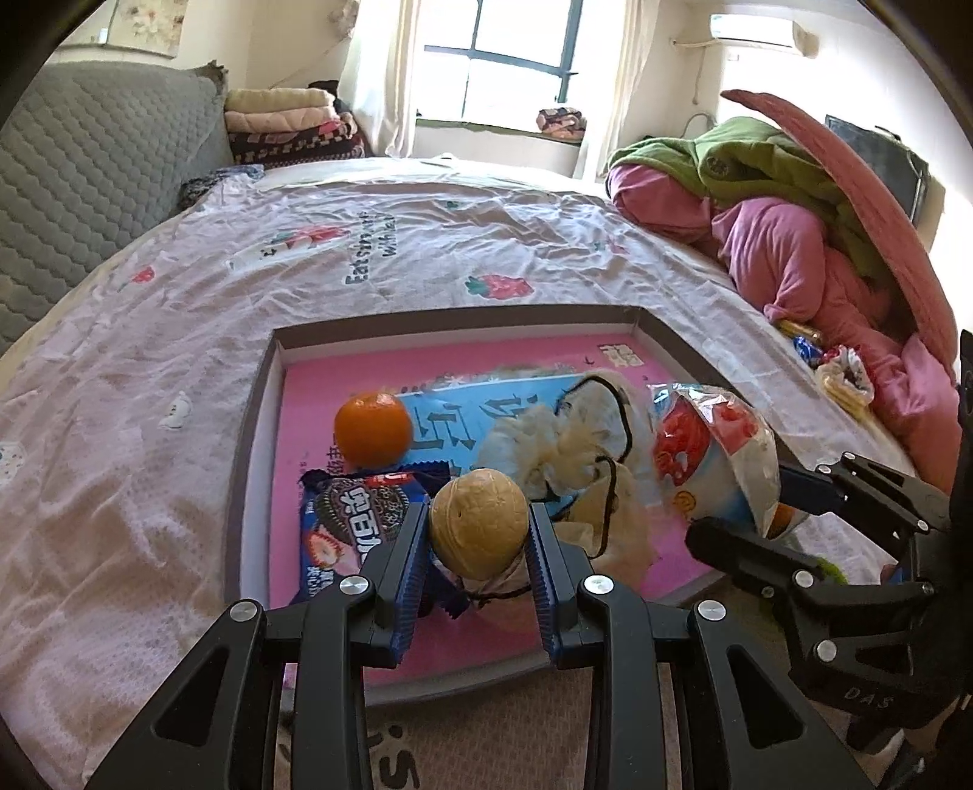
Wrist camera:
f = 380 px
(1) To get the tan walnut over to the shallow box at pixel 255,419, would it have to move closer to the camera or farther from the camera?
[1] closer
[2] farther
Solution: [2] farther
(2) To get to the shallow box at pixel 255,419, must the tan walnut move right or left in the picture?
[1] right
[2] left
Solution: [2] left
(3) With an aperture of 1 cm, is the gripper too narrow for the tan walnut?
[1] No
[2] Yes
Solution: [2] Yes
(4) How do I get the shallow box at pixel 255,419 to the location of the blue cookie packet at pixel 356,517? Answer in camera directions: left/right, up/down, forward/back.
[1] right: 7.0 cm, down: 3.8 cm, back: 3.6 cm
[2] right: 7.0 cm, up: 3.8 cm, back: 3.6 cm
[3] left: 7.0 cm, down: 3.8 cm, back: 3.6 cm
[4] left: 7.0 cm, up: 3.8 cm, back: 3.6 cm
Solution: [1] right: 7.0 cm, down: 3.8 cm, back: 3.6 cm
